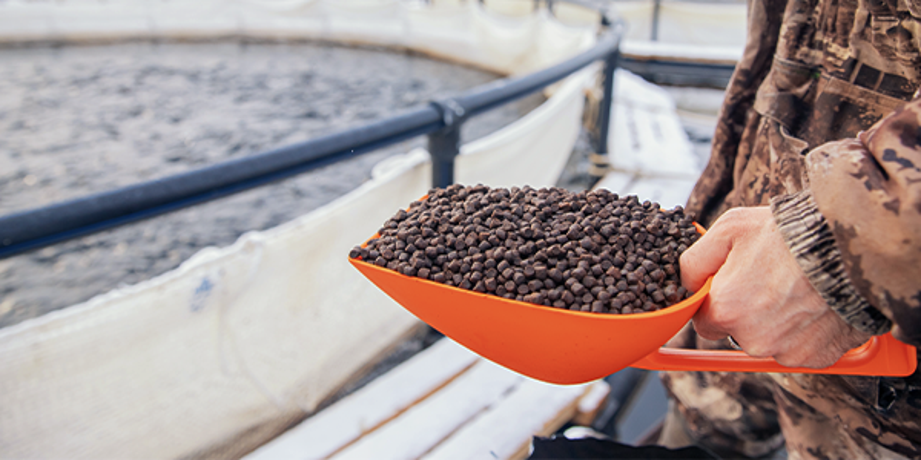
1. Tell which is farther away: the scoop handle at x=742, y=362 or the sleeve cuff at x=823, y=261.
scoop handle
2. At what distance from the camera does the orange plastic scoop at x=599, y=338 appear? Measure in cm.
36.9
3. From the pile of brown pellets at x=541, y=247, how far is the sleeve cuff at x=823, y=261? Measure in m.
0.164
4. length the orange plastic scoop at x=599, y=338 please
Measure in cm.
34.7
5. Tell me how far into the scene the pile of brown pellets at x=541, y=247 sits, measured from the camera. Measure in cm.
42.5
